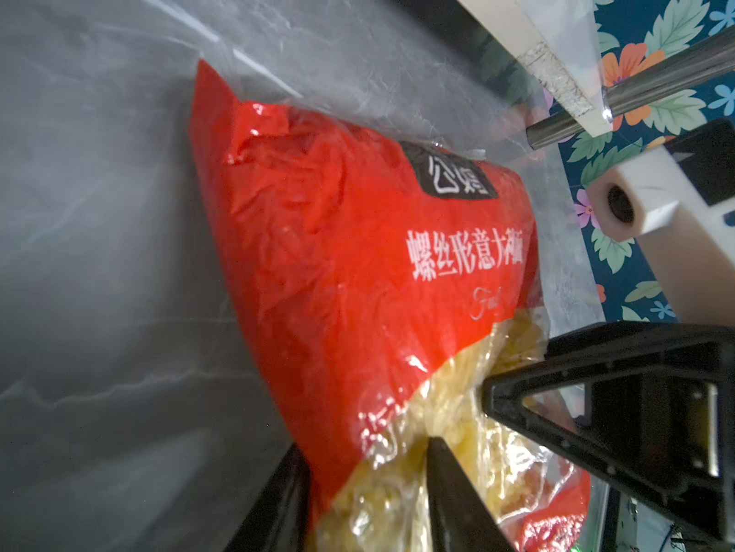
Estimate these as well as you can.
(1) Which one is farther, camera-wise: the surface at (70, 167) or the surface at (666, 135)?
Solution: the surface at (666, 135)
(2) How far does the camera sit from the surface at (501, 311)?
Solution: 12.4 cm
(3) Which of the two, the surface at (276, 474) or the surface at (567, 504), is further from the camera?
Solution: the surface at (567, 504)
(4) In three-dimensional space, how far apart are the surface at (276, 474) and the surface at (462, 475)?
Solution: 4.5 cm
